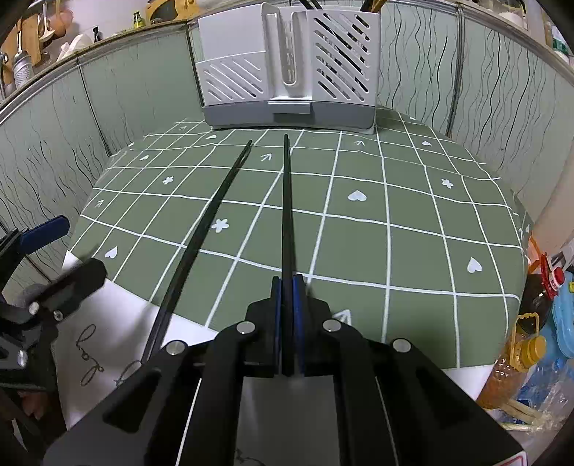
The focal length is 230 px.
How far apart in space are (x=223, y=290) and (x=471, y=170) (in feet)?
0.949

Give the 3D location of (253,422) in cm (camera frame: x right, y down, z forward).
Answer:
(-1.6, 9.0, 7.8)

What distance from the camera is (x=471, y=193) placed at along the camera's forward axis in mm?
170

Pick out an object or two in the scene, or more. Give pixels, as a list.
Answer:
- wall panels [489, 87]

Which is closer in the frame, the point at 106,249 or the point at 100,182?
the point at 106,249

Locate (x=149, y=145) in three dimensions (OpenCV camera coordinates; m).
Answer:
(-0.226, -0.143, 0.300)

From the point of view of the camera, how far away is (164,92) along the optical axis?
614 millimetres

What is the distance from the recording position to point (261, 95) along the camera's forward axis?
0.824 ft

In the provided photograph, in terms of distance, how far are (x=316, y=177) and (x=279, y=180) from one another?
32 mm

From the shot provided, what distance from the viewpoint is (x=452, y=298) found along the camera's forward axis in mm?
109

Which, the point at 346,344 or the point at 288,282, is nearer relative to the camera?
the point at 346,344

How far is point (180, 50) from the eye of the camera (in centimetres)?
56.9

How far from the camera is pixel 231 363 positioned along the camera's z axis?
0.199 ft

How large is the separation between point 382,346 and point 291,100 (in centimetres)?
27.2

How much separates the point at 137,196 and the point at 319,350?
23.4 cm

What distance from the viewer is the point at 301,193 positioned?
18.0cm

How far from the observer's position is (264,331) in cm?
8.1

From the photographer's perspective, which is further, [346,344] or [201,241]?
[201,241]
